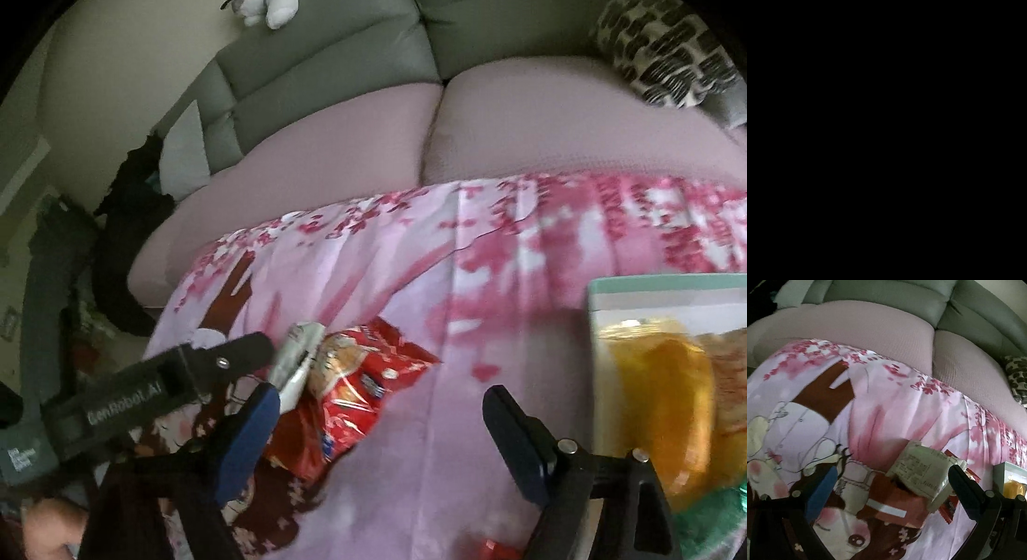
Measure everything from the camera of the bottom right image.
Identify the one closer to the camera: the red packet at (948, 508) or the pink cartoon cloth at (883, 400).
red packet
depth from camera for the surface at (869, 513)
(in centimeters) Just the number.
11.3
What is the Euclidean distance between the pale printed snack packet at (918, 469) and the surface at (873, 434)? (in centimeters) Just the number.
7.3
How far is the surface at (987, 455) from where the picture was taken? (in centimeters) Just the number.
19.7
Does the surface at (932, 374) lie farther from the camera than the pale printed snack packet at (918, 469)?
Yes.
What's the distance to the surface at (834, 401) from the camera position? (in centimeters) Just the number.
17.5
